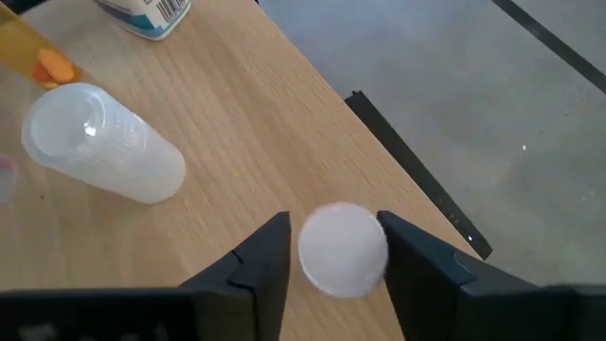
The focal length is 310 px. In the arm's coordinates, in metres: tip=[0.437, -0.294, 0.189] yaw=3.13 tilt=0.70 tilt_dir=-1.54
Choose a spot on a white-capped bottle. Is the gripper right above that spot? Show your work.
White-capped bottle: at (343, 248)
Spot straight below the gripper: (338, 222)
Gap right in the picture ≈ 0.000 m
Gap up in the picture ≈ -0.011 m
Picture right, in the arm's axes = (cos(yaw), sin(yaw)) = (cos(3.13), sin(3.13)) = (-1.000, 0.012)
Picture up, in the arm's axes = (-sin(yaw), cos(yaw)) = (-0.012, -1.000)
Move = gap right × picture right + gap up × picture up = 0.000 × (-1.000, 0.012) + (-0.011) × (-0.012, -1.000) = (0.000, 0.011) m
Target = tip + move = (0.437, -0.294) + (0.000, 0.011) = (0.437, -0.283) m
Distance to move = √(0.000² + 0.011²) = 0.011 m
Lined up (within 0.02 m)? 0.011 < 0.02, so yes
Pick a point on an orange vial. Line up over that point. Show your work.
Orange vial: at (39, 52)
Spot straight below the gripper: (338, 222)
Gap right in the picture ≈ -0.150 m
Gap up in the picture ≈ 0.090 m
Picture right, in the arm's axes = (cos(yaw), sin(yaw)) = (cos(3.13), sin(3.13)) = (-1.000, 0.012)
Picture up, in the arm's axes = (-sin(yaw), cos(yaw)) = (-0.012, -1.000)
Move = gap right × picture right + gap up × picture up = -0.150 × (-1.000, 0.012) + 0.090 × (-0.012, -1.000) = (0.149, -0.092) m
Target = tip + move = (0.437, -0.294) + (0.149, -0.092) = (0.586, -0.386) m
Distance to move = √(0.149² + (-0.092)²) = 0.175 m
Already lined up (within 0.02 m)? 0.175 ≥ 0.02, so no
